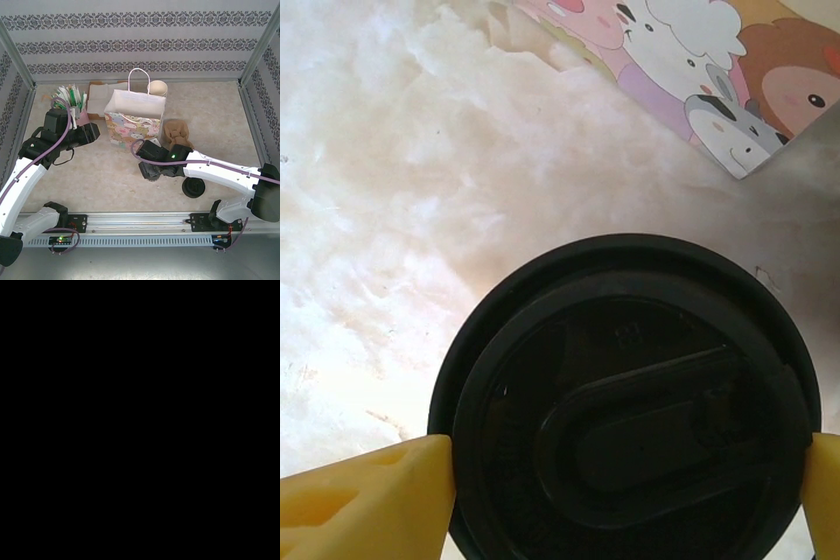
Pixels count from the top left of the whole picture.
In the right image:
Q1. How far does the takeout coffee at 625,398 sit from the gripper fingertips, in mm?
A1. 16

